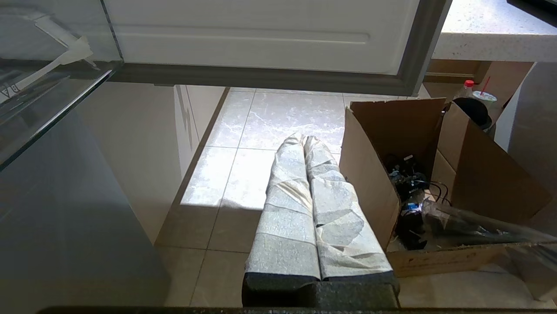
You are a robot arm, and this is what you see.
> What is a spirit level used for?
Checking if a surface is level
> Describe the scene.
The view looks down past a pale panel with a grey frame onto a light tiled floor, partly lit by bright light. Two long gripper fingers wrapped in worn, silvery tape reach in from the bottom edge. On the right, an open cardboard box holds dark items and clear plastic, near a pale speckled countertop.
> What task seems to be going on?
Possibly opening a cabinet door
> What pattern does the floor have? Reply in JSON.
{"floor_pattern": "rectangular tiles with visible grout lines"}
> How much greater is the camera distance to point (432, 169) than to point (142, 33), in centimeters?
84.9
